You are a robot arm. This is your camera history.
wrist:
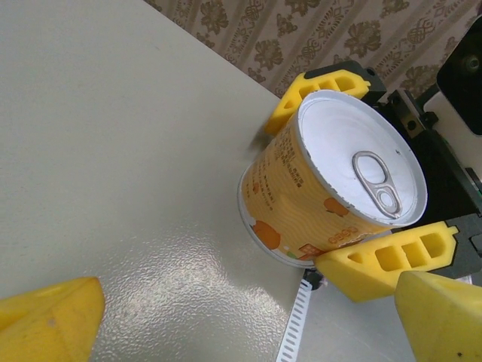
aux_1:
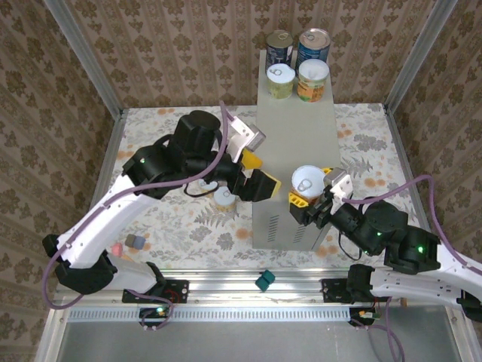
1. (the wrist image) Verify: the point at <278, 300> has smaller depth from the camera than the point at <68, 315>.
Nope.
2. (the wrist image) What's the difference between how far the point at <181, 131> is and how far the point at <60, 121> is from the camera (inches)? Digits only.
1.2
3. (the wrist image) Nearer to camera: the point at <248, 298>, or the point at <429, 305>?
point at <429, 305>
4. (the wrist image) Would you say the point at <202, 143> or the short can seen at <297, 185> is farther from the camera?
point at <202, 143>
